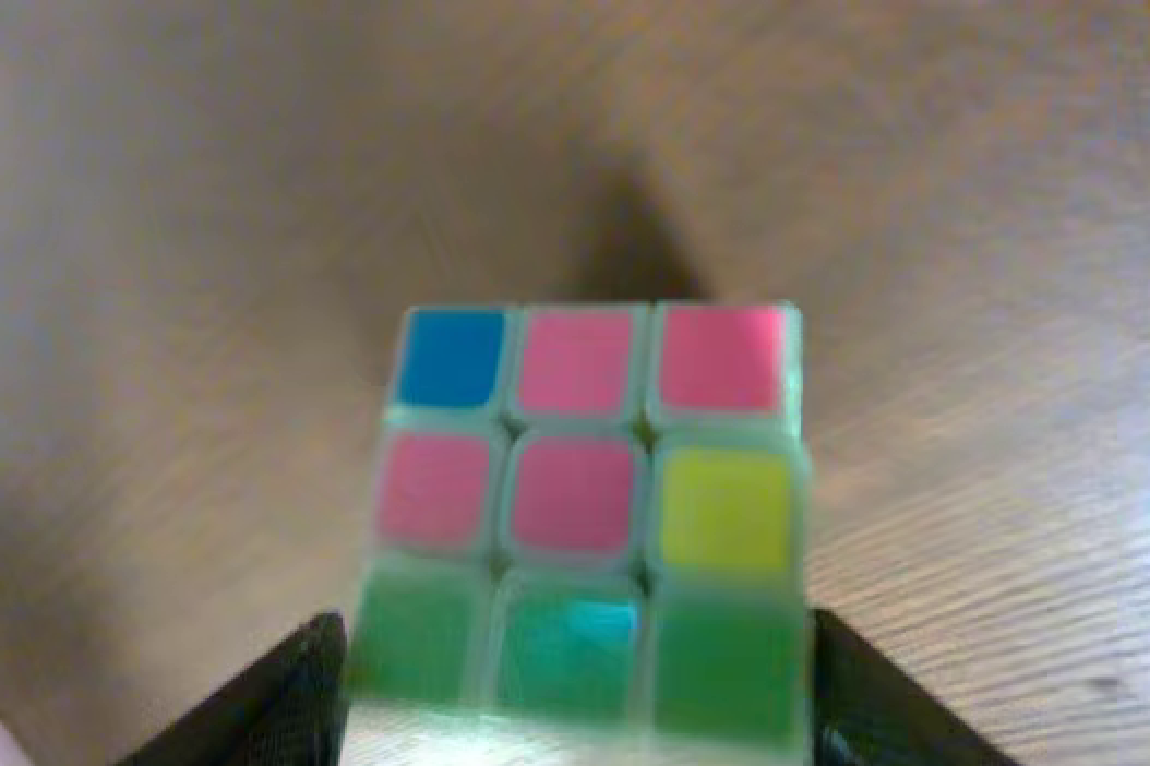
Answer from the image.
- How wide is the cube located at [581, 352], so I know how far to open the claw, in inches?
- ~0.6in
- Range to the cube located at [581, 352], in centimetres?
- ~9.1cm
